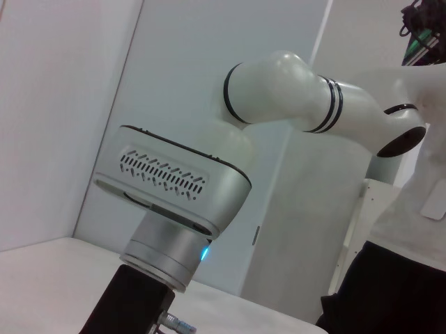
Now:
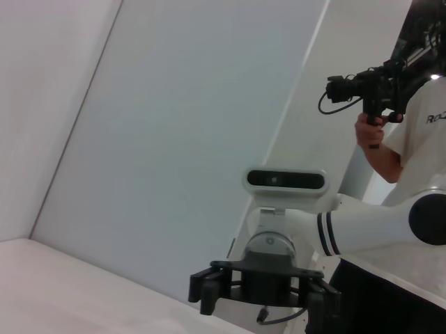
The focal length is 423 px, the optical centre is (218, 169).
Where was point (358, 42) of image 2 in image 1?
[375, 26]
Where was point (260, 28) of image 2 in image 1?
[269, 27]
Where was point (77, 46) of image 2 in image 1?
[102, 60]
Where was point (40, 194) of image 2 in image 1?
[79, 196]
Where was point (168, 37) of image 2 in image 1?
[183, 43]
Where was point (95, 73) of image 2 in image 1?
[120, 82]
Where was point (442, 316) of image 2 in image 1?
out of view
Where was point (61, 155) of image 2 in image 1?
[95, 160]
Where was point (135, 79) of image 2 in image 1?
[156, 85]
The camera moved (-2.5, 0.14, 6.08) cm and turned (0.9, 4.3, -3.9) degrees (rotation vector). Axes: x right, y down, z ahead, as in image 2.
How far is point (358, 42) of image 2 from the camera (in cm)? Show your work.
In image 1: (375, 26)
Lens distortion: small
Without the rotation = (375, 26) rotated by (-0.9, -4.3, 3.9) degrees = (348, 46)
Shift in x = 348 − 358 = -10 px
Pixels from centre = 348 − 218 = 130 px
Depth = (focal length × move right − pixels from centre × move ahead) ÷ shift = (423 × (-2.5) − 130 × 6.08) ÷ (-10) = (-1057.5 − 790.4) ÷ (-10) = -1847.9 ÷ (-10) = 184.8 cm
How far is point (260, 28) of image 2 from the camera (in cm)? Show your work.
In image 1: (269, 27)
Lens distortion: small
Without the rotation = (269, 27) rotated by (-0.9, -4.3, 3.9) degrees = (246, 38)
Shift in x = 246 − 260 = -14 px
Pixels from centre = 246 − 218 = 28 px
Depth = (focal length × move right − pixels from centre × move ahead) ÷ shift = (423 × (-2.5) − 28 × 6.08) ÷ (-14) = (-1057.5 − 170.24) ÷ (-14) = -1227.74 ÷ (-14) = 87.7 cm
